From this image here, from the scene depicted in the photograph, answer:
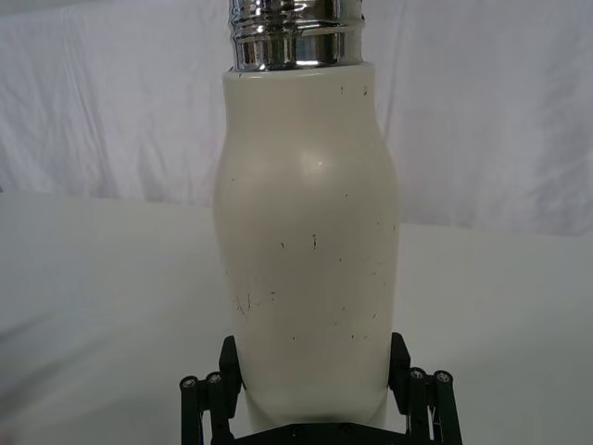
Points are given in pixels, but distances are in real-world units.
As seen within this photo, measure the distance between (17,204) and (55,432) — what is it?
576 mm

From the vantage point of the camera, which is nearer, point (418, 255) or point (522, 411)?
point (522, 411)

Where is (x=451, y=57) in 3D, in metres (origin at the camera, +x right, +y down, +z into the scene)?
(0.173, -0.195, 0.415)

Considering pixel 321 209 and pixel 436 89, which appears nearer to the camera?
pixel 321 209

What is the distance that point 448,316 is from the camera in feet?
1.019

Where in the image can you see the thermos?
(306,250)

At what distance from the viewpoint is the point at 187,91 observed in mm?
552

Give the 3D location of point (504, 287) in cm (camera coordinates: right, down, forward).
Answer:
(19.2, 5.6, 34.1)

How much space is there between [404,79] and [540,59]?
0.468ft

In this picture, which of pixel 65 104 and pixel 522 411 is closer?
pixel 522 411

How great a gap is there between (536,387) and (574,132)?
0.314m

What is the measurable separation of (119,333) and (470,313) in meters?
0.306

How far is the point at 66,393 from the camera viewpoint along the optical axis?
0.262 metres

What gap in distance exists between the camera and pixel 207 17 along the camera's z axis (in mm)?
493

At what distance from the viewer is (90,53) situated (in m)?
0.583

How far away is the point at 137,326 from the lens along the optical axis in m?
0.327

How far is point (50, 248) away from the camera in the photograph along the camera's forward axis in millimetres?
485

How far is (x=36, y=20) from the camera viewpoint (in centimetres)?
59.1
